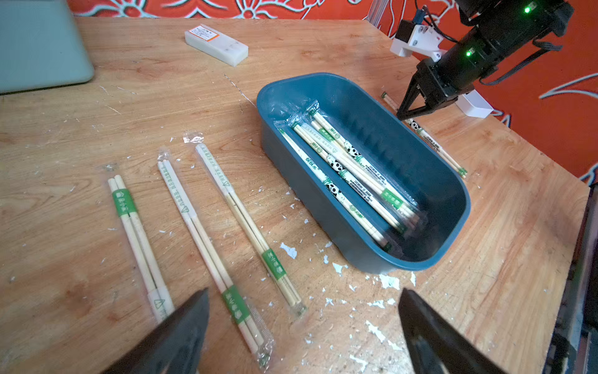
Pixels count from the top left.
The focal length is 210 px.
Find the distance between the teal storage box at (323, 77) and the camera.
It's roughly 0.300 metres from the lens.
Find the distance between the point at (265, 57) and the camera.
It's roughly 0.411 metres from the lens.
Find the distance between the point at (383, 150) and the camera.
It's roughly 0.305 metres from the lens.
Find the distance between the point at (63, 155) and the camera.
It's roughly 0.209 metres from the lens.
